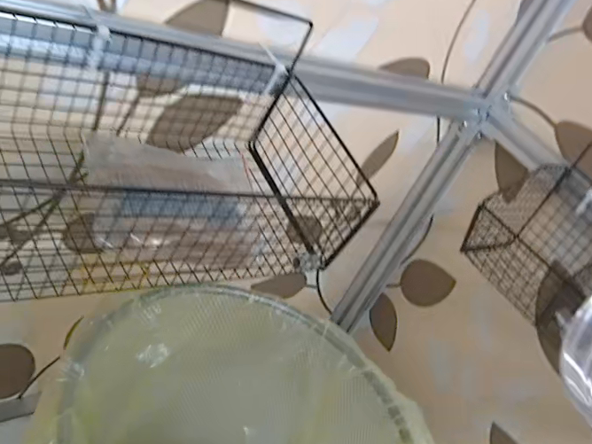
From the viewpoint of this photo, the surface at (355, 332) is 1.00m away.
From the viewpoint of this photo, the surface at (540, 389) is 0.77m away.
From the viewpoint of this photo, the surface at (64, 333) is 0.64m away.
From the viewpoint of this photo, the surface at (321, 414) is 0.52m away.
